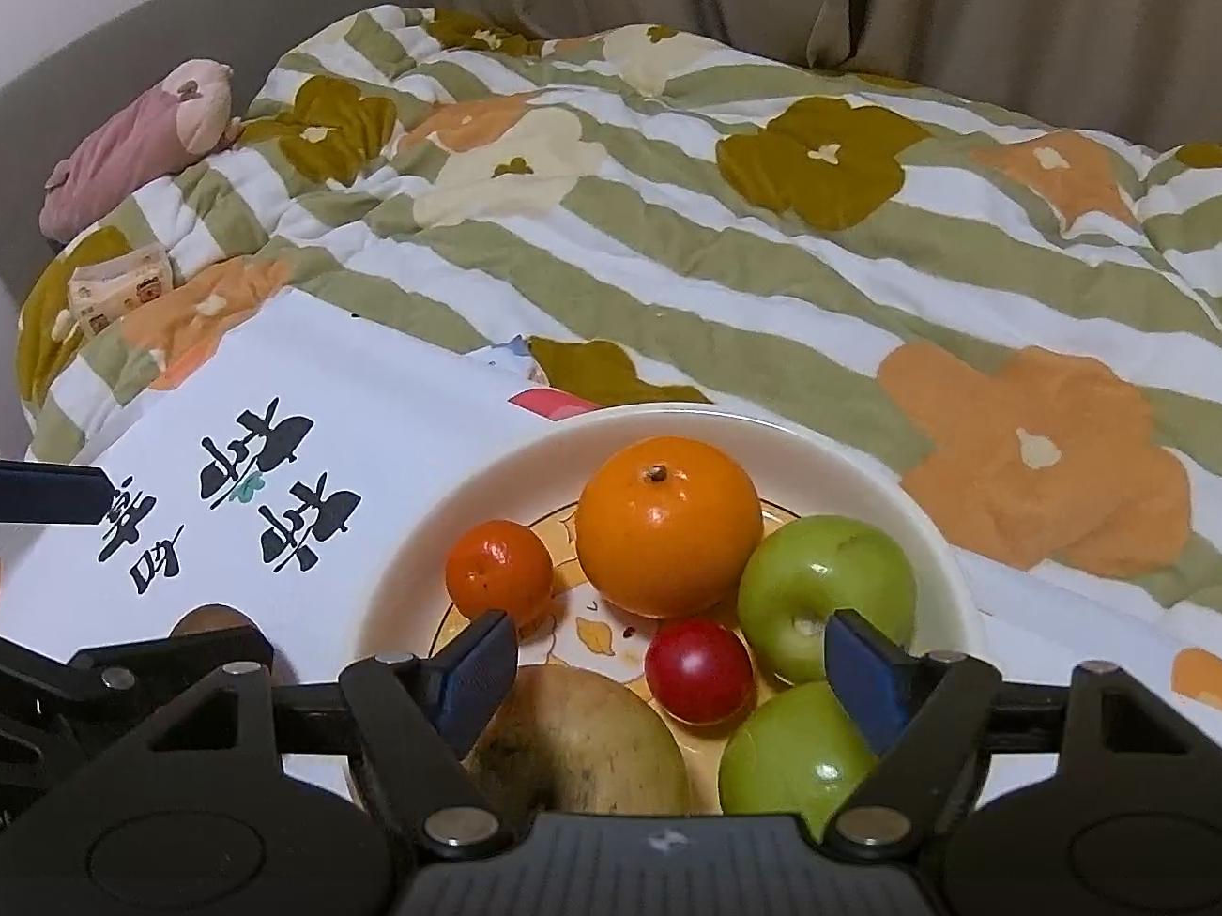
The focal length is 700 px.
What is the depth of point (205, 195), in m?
0.84
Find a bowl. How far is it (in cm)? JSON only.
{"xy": [802, 475], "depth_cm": 25.2}
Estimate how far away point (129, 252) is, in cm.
78.1
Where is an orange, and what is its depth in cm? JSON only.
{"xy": [666, 517], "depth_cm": 21.3}
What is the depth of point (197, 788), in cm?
5.4
